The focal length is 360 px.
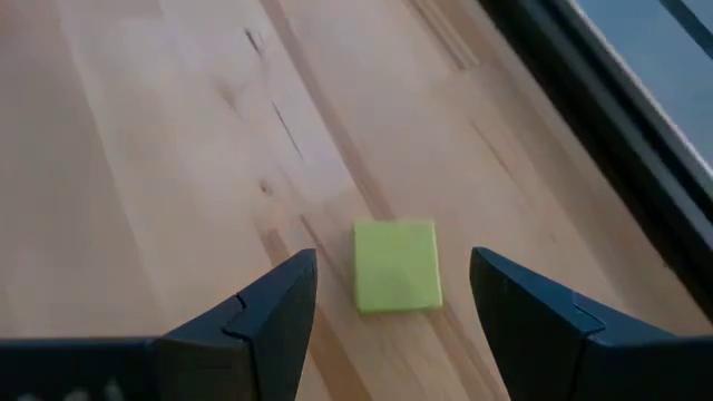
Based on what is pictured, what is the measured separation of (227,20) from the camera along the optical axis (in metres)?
0.169

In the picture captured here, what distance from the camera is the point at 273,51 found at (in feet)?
0.540

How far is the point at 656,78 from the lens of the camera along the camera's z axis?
163 mm

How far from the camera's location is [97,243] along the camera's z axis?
139mm

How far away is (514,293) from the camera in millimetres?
80

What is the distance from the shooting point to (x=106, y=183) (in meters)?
0.146

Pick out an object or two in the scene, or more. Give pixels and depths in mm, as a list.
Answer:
- light green block (396, 264): 127 mm

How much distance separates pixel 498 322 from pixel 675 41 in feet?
0.569

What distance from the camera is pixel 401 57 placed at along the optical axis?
0.165m

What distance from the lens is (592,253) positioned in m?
0.144

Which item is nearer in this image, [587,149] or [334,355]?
[334,355]

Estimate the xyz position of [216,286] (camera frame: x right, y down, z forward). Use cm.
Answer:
(-5.5, 3.2, 13.6)

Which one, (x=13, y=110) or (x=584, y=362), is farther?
(x=13, y=110)

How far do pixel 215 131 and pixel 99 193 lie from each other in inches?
2.03

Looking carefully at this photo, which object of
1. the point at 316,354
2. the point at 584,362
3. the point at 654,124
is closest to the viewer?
the point at 584,362

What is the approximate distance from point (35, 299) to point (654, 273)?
237mm

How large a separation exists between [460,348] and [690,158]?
12.3 centimetres

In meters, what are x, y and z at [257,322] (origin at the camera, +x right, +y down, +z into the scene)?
(-0.019, 0.022, 0.065)
